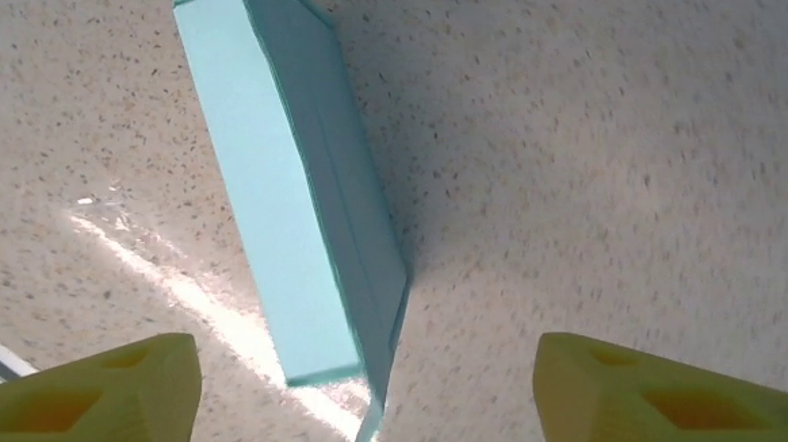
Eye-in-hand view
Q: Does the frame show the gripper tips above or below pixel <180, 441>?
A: above
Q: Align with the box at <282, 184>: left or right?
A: left
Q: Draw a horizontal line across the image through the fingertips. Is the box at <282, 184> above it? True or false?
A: true
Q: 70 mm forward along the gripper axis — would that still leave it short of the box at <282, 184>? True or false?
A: true
